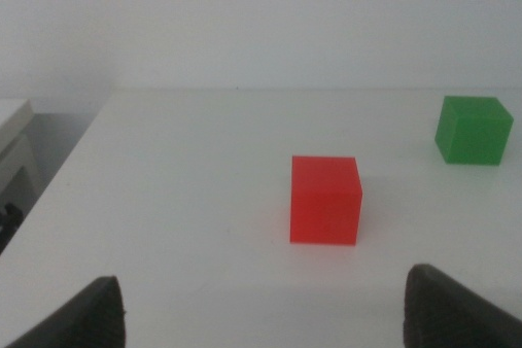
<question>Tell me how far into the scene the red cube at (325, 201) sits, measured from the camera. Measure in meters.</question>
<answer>0.345 m</answer>
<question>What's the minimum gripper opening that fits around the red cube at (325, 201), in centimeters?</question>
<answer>5.2 cm</answer>
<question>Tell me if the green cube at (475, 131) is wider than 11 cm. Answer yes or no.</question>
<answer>No</answer>
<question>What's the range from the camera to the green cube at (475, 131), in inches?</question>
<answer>17.7 in</answer>
